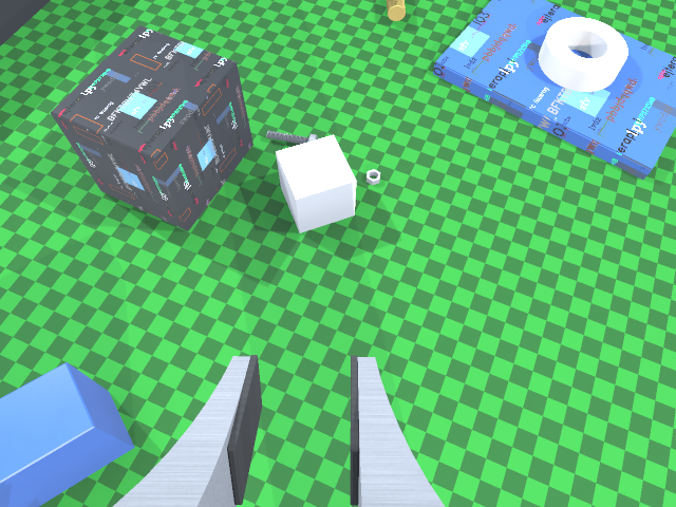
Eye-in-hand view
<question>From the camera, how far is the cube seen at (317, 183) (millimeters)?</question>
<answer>around 342 mm</answer>
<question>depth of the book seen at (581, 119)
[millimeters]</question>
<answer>around 406 mm</answer>
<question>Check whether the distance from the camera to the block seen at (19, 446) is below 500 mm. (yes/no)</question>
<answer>yes</answer>
